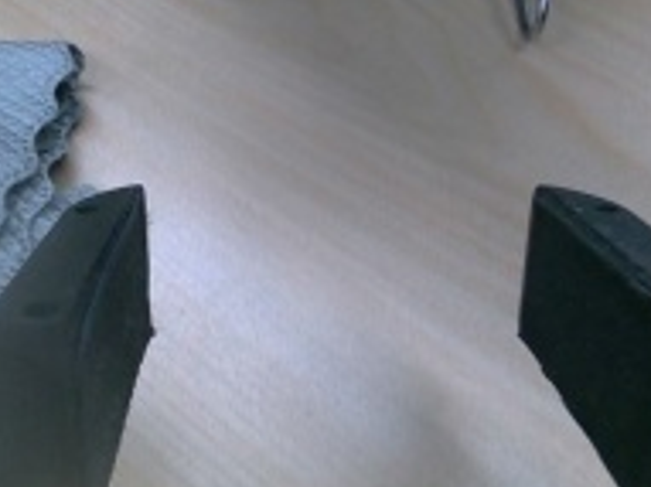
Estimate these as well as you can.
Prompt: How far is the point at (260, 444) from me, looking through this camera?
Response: The range from the camera to the point at (260, 444) is 13.0 cm.

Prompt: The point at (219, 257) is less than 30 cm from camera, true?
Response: Yes

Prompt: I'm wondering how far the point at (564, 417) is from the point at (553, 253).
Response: A string stretched from the point at (553, 253) to the point at (564, 417) would measure 5.5 cm.

